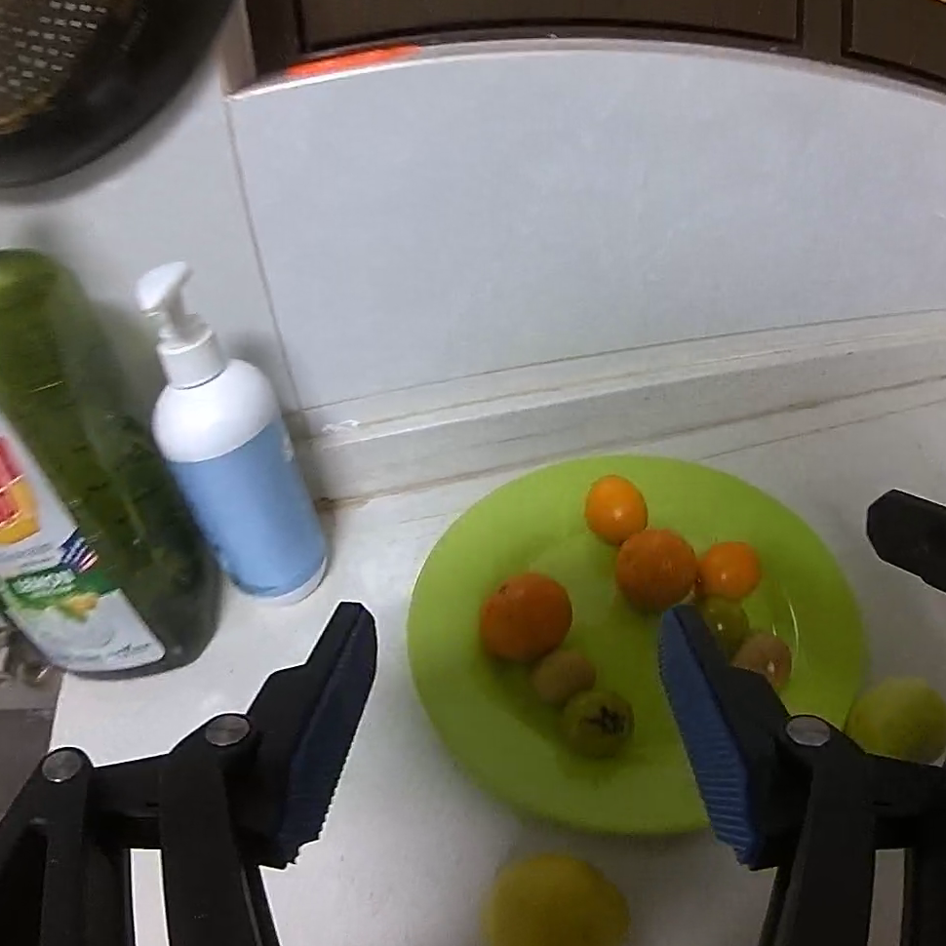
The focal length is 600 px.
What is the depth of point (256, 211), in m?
0.26
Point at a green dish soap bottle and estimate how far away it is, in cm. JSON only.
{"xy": [12, 422], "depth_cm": 16.4}
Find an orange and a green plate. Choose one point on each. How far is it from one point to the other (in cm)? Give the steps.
Orange: pixel (526, 616), depth ~ 25.3 cm
Green plate: pixel (499, 730), depth ~ 23.4 cm
Gap in the image plane ~ 4.8 cm
Depth gap = 25.3 - 23.4 = 1.9 cm
Distance = sqrt(gap in the image plane**2 + depth gap**2) = sqrt(4.8**2 + 1.9**2) = 5.2 cm
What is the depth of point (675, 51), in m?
0.26
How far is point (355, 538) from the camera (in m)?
0.35
